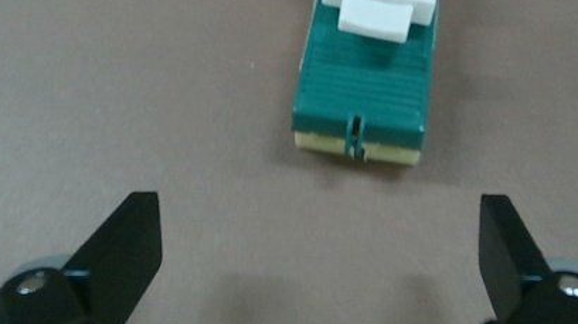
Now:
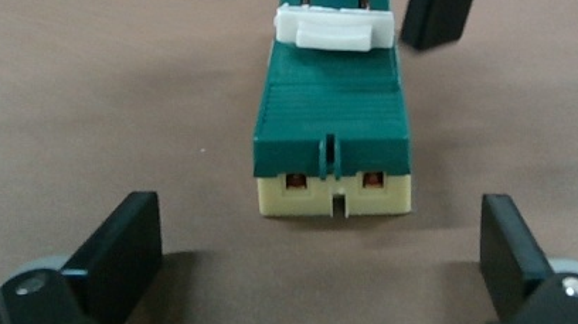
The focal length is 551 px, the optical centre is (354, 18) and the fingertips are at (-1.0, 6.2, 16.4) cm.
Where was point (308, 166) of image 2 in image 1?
[336, 133]
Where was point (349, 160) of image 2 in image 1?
[371, 135]
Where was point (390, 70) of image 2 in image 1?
[424, 43]
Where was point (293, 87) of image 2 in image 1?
[333, 50]
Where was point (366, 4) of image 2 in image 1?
out of view
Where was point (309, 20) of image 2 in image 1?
out of view
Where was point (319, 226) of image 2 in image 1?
[342, 164]
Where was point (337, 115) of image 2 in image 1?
[367, 94]
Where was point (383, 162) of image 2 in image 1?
[399, 141]
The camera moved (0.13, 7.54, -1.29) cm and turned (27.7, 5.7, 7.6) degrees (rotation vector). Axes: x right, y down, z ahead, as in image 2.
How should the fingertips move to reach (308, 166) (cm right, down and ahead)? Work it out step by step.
Same point in image 1: (336, 133)
Lens distortion: small
Corrected for the turn = (336, 133) rotated by (-27.7, -5.7, -7.6) degrees = (308, 480)
Parallax in y = 480 − 166 = 314 px
Pixels from centre = 480 − 18 = 462 px
Depth = (focal length × move down − pixels from centre × move ahead) ÷ parallax = (551 × 7.54 − 462 × (-1.29)) ÷ 314 = (4154.54 − (-595.98)) ÷ 314 = 4750.52 ÷ 314 = 15.1 cm
Right of the camera = (x − centre x) × depth ÷ focal length = (308 − 354) × 15.1 ÷ 551 = -1.3 cm
Down from the camera = (y − centre y) × depth ÷ focal length = (166 − 18) × 15.1 ÷ 551 = 4.1 cm
Offset = (right, down, depth) − fingertips = (-1.3, 4.1, 15.1) − (-1.0, 6.2, 16.4) = (-0.3, -2.1, -1.3) cm
Between the fingers? no
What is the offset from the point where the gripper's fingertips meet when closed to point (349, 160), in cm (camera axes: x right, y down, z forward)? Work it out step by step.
Same point in image 1: (371, 135)
Lens distortion: small
Corrected for the turn = (371, 135) rotated by (-27.7, -5.7, -7.6) degrees = (353, 474)
Parallax in y = 474 − 160 = 314 px
Pixels from centre = 474 − 18 = 456 px
Depth = (focal length × move down − pixels from centre × move ahead) ÷ parallax = (551 × 7.54 − 456 × (-1.29)) ÷ 314 = (4154.54 − (-588.24)) ÷ 314 = 4742.78 ÷ 314 = 15.1 cm
Right of the camera = (x − centre x) × depth ÷ focal length = (349 − 354) × 15.1 ÷ 551 = -0.1 cm
Down from the camera = (y − centre y) × depth ÷ focal length = (160 − 18) × 15.1 ÷ 551 = 3.9 cm
Offset = (right, down, depth) − fingertips = (-0.1, 3.9, 15.1) − (-1.0, 6.2, 16.4) = (0.9, -2.3, -1.3) cm
Between the fingers? no
